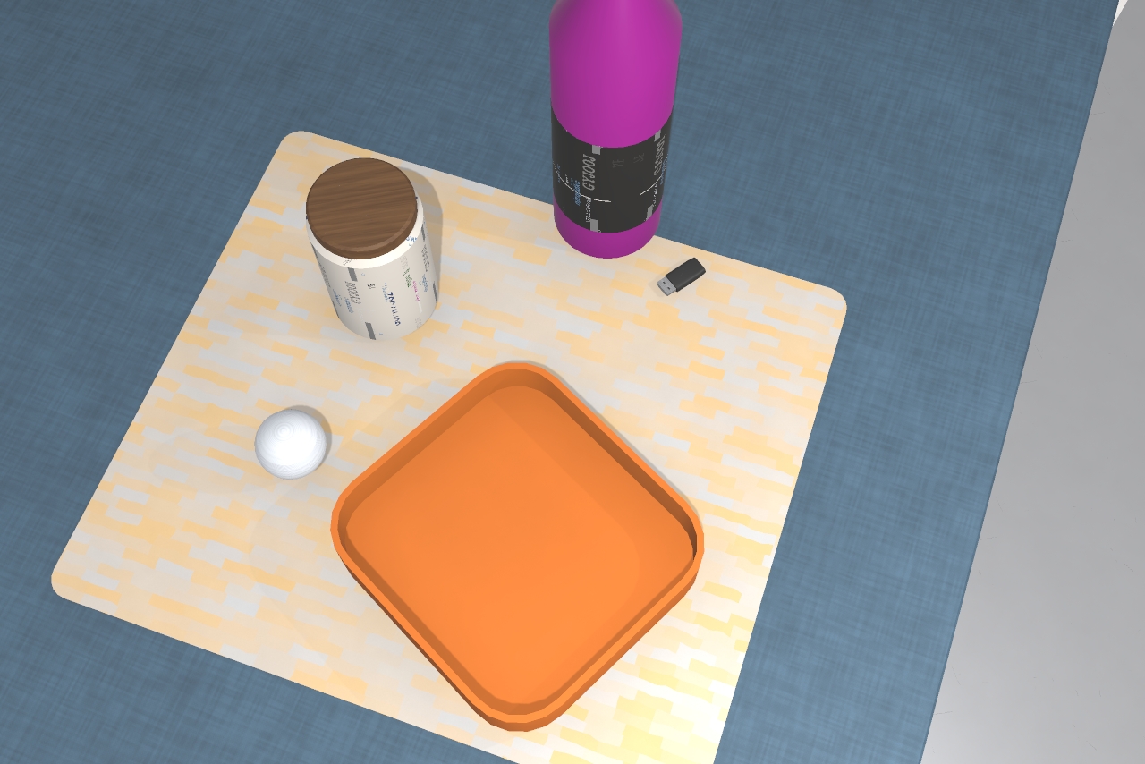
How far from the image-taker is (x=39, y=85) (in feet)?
3.665

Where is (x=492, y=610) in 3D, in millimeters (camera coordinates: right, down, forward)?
(-57, 163, 921)

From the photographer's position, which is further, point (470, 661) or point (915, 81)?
point (915, 81)

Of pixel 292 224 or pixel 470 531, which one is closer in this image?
pixel 470 531

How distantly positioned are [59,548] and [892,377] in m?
0.639

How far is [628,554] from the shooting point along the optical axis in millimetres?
939

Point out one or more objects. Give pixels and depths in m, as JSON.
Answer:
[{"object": "ball", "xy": [290, 444], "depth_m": 0.924}, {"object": "jar", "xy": [372, 248], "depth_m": 0.890}]

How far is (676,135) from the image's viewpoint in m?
1.095

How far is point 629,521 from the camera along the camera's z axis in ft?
3.114

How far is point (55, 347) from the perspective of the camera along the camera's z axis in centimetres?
101.3

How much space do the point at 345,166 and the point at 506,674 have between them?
37.6 centimetres

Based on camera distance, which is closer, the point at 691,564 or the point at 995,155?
the point at 691,564

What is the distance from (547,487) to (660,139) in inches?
10.54

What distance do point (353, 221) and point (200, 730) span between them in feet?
1.206

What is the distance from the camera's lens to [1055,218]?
1.061m

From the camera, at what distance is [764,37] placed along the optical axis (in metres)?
1.139

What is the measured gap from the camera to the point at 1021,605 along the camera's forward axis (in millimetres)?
1828

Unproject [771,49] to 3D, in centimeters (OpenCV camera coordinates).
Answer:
(17.5, -29.2, 113.3)
